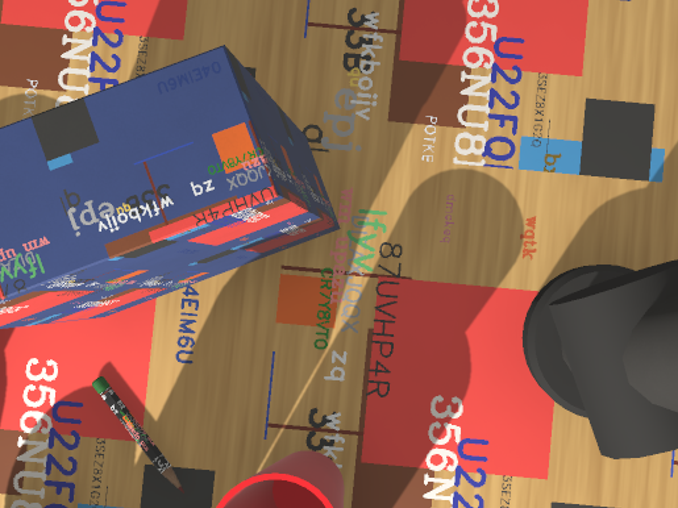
the pencil at 136,431 z distance from camera ... 545 mm.
viewer distance to the surface at 152,63 ... 558 mm.
the box at 90,204 depth from viewpoint ... 338 mm.
the surface at 144,474 depth ... 551 mm.
lens-to-surface at 228,61 distance ... 334 mm.
range to the surface at 86,100 ... 339 mm.
